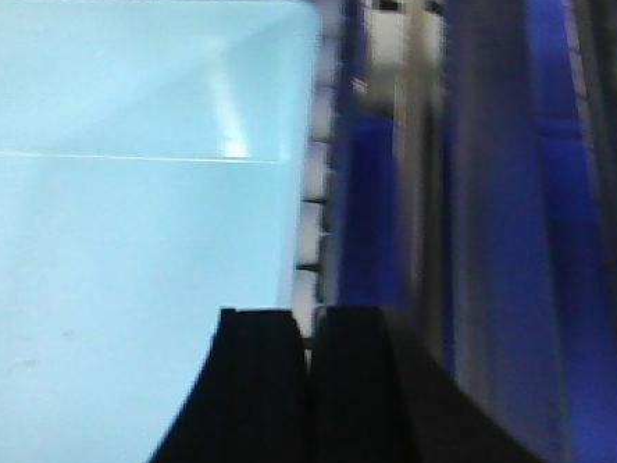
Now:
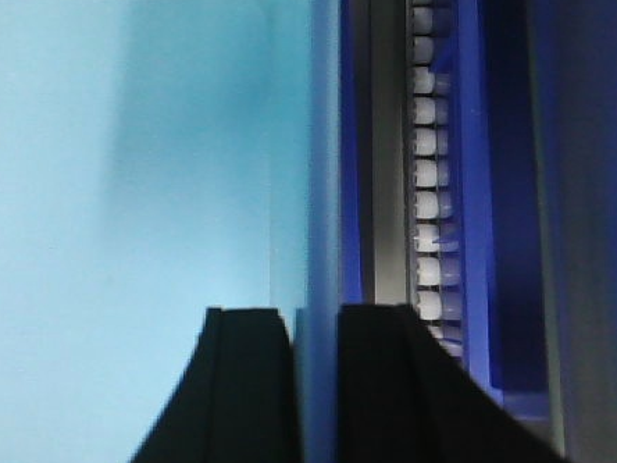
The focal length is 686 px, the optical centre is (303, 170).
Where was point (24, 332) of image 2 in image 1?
[122, 349]
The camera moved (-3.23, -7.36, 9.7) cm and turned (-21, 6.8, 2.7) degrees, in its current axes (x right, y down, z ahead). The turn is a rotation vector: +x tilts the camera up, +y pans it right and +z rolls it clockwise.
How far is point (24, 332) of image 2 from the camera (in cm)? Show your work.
Match in image 1: (122, 349)
Lens distortion: small
Without the rotation = (122, 349) rotated by (21, -6.8, -2.7) degrees = (41, 105)
Parallax in y = 105 − 332 = -227 px
Pixels from centre = 105 − 170 = -65 px
Depth = (focal length × move down − pixels from centre × move ahead) ÷ parallax = (686 × (-7.36) − (-65) × 9.7) ÷ (-227) = (-5048.96 − (-630.5)) ÷ (-227) = -4418.46 ÷ (-227) = 19.5 cm
